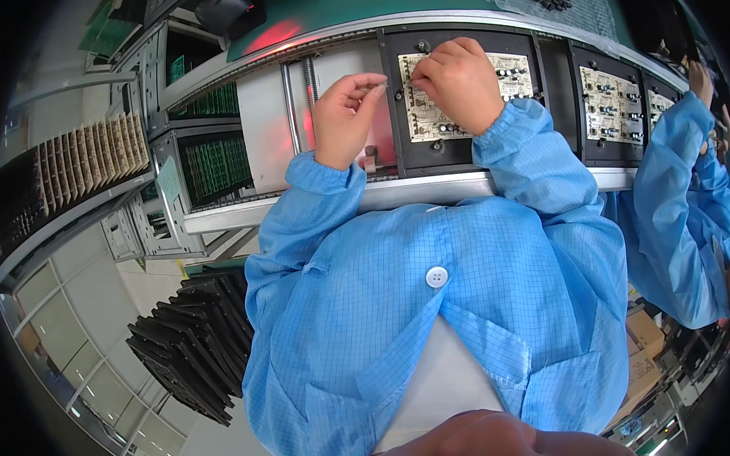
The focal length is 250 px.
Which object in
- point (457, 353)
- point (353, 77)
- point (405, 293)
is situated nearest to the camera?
point (457, 353)

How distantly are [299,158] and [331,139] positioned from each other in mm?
63

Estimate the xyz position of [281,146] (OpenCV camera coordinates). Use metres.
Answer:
(-0.172, -0.167, 0.473)

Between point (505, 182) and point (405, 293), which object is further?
point (505, 182)

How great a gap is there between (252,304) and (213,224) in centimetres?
19.8

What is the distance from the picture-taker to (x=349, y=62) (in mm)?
405

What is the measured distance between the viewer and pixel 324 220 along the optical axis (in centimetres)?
34.8

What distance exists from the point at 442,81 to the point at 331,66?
0.278 metres

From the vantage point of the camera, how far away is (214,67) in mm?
314

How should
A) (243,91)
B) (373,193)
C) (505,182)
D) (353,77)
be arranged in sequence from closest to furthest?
1. (353,77)
2. (505,182)
3. (373,193)
4. (243,91)

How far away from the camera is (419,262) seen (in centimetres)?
22.8

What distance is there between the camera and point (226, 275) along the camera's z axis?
58.5 centimetres

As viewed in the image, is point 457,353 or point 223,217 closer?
point 457,353

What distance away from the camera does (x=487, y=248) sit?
0.206 m

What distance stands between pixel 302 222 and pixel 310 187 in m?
0.065

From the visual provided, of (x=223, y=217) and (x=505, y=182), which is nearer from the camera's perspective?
(x=505, y=182)

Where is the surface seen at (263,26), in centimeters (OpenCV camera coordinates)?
(-17.4, -33.6, 29.1)

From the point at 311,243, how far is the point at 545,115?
0.364 meters

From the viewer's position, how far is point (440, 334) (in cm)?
19.0

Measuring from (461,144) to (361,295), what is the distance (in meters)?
0.263

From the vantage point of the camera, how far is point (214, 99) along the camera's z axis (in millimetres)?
574

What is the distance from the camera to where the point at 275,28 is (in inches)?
11.41

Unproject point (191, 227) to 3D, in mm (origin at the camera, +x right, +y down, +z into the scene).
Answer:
(-385, 0, 458)
